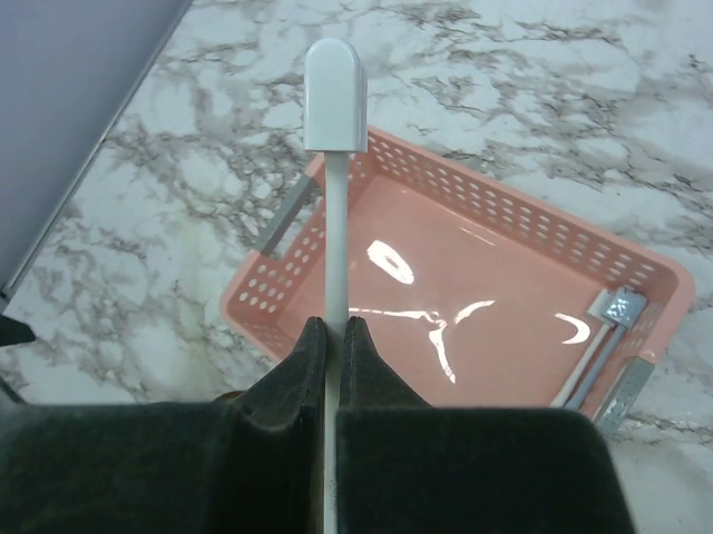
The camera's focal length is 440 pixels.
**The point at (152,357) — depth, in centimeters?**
The depth of the point at (152,357) is 48.9 centimeters.

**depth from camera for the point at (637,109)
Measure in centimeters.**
From where the picture was taken, the point at (637,109) is about 39.1 centimeters away.

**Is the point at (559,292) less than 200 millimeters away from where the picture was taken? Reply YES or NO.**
NO

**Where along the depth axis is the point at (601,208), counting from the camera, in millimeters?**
From the viewpoint of this photo, the point at (601,208) is 377 millimeters away.

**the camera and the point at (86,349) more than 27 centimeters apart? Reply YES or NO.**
YES

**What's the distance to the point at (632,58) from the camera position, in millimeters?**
Seen from the camera, the point at (632,58) lies at a depth of 406 millimeters.

